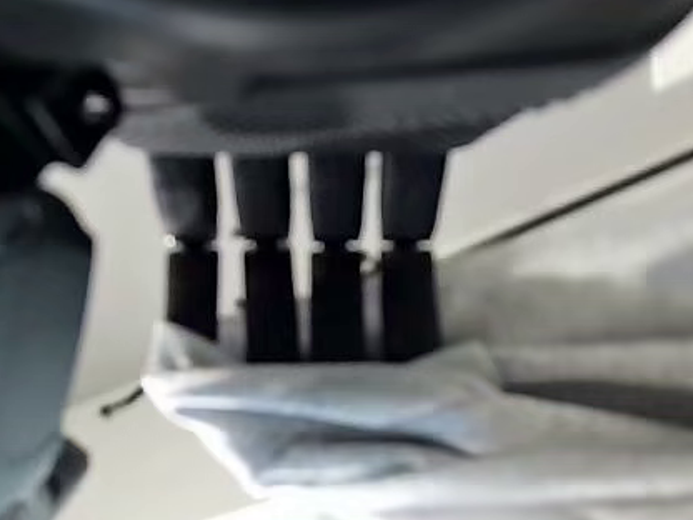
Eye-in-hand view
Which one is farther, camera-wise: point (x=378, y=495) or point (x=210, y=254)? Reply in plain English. Point (x=210, y=254) lies farther out.
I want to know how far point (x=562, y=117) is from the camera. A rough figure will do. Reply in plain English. Close to 100 cm.
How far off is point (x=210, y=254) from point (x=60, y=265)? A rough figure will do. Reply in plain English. My estimate is 6 cm.
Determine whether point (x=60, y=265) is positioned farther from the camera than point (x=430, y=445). no
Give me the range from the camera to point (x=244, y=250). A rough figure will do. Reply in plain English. About 12 cm.
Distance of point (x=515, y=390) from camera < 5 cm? no
